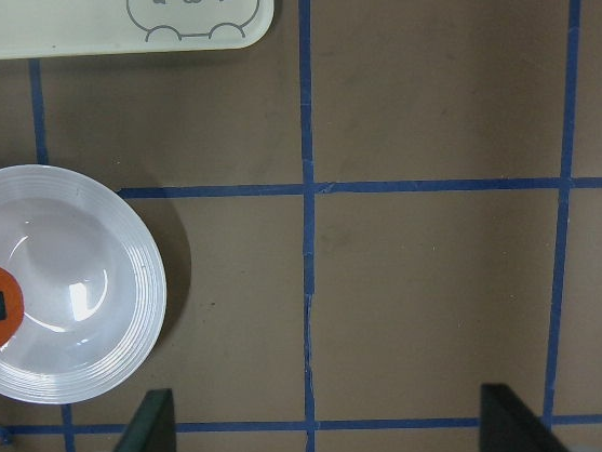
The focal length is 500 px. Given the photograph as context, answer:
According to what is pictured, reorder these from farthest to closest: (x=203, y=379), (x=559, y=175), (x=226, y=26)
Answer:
1. (x=203, y=379)
2. (x=559, y=175)
3. (x=226, y=26)

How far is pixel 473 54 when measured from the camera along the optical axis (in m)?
0.450

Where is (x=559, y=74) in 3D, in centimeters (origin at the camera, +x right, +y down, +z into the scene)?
(23.2, -13.6, 45.4)

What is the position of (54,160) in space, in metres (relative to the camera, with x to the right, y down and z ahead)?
(-0.229, -0.061, 0.461)

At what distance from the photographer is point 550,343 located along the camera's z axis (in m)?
0.502

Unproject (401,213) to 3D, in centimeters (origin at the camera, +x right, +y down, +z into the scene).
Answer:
(9.4, -1.2, 47.5)

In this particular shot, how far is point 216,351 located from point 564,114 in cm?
39.6

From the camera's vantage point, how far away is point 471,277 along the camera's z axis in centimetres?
48.8

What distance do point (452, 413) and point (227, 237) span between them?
0.942 feet

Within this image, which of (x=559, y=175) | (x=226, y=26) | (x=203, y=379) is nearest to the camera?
(x=226, y=26)

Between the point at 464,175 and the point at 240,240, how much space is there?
217mm

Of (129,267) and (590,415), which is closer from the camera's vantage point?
(129,267)

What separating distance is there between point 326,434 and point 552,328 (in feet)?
0.810

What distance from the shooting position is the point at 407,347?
50.0 centimetres

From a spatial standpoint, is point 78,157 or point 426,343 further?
point 426,343

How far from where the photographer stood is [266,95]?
45.3cm

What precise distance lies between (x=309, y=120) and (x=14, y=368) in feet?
1.184

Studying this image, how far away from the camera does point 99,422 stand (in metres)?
0.509

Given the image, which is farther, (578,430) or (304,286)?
(578,430)

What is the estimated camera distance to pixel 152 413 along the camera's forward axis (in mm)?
130

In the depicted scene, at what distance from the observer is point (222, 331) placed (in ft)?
1.620

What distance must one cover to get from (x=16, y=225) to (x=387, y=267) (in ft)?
1.139

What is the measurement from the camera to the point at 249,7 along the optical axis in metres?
0.436
